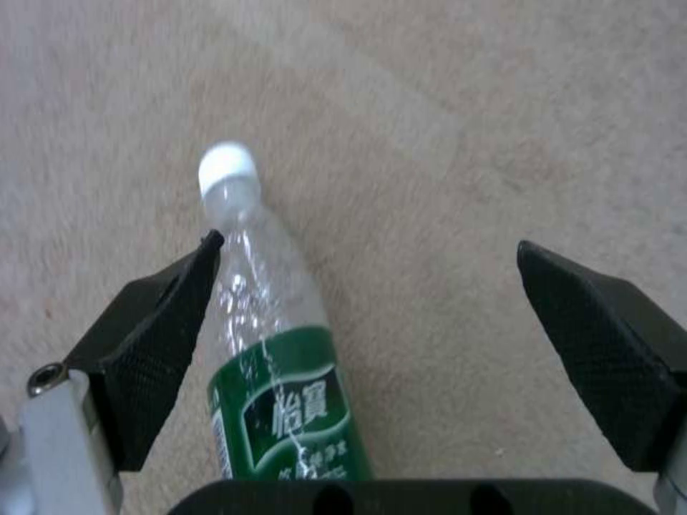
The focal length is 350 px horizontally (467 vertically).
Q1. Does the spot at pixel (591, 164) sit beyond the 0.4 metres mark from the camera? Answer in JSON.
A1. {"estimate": false}

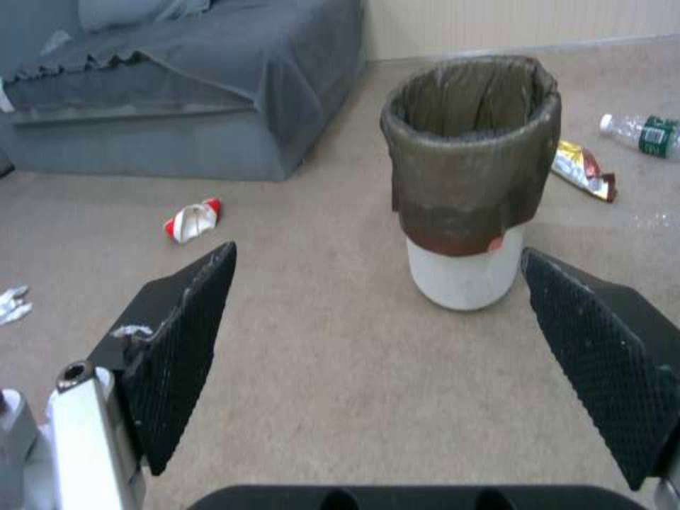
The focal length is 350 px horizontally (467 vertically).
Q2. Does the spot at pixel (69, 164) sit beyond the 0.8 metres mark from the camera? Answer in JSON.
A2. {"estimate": true}

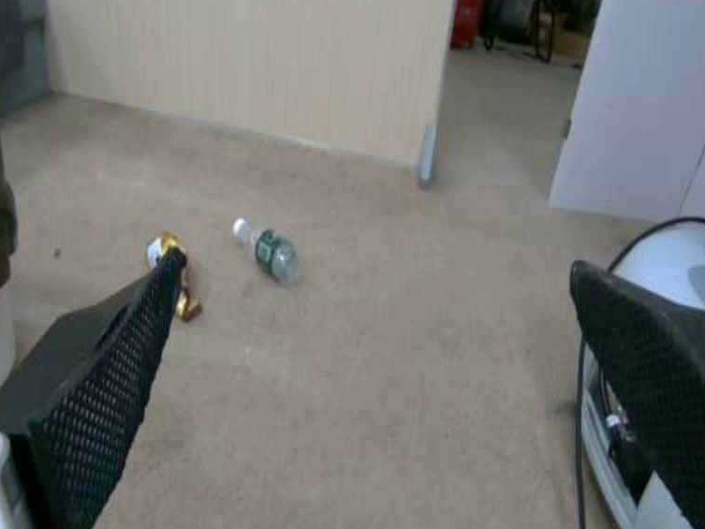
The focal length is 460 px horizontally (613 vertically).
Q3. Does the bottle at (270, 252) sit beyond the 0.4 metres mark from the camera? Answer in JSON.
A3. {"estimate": true}

